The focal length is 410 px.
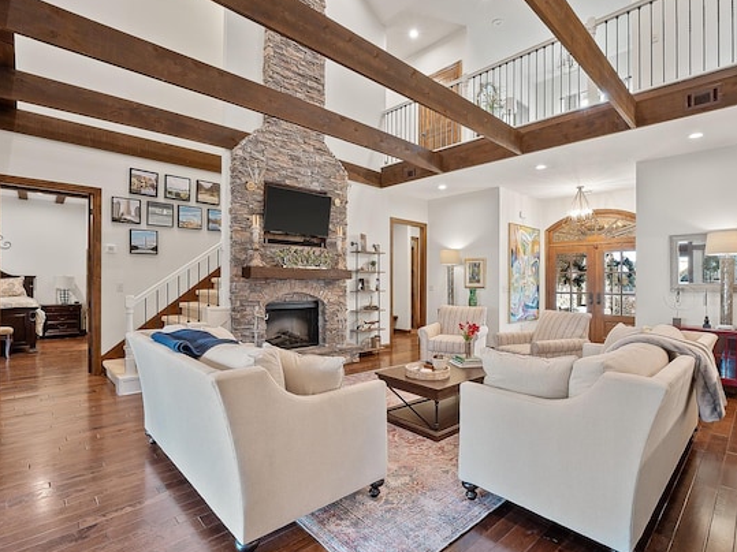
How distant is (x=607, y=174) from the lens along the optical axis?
19.6 feet

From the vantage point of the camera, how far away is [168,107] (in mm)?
6100

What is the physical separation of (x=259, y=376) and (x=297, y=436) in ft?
1.27

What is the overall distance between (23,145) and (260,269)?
304cm

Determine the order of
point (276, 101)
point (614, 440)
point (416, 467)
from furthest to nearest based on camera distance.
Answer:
point (276, 101) → point (416, 467) → point (614, 440)

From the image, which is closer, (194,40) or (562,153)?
(562,153)

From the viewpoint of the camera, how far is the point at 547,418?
192cm

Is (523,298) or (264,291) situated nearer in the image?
(264,291)

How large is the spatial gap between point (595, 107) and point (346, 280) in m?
4.16

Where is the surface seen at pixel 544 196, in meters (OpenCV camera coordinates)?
(3.40, -1.54, 7.66)

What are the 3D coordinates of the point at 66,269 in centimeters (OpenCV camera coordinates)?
(-663, -14, 925)

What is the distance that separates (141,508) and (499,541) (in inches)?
76.1

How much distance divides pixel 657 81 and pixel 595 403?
16.7 feet

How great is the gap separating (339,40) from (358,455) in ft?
10.3

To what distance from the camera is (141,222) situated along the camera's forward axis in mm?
5918

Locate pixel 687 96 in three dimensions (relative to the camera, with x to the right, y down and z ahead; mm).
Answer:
(3196, -1803, 3921)

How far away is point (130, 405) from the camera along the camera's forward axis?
4222mm

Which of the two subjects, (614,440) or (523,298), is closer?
(614,440)

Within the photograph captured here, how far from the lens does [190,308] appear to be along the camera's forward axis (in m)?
5.78

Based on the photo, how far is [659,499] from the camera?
222 centimetres

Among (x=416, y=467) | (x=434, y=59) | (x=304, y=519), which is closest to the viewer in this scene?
(x=304, y=519)

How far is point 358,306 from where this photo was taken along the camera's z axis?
7.00 m

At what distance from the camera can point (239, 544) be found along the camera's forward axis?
6.09 feet
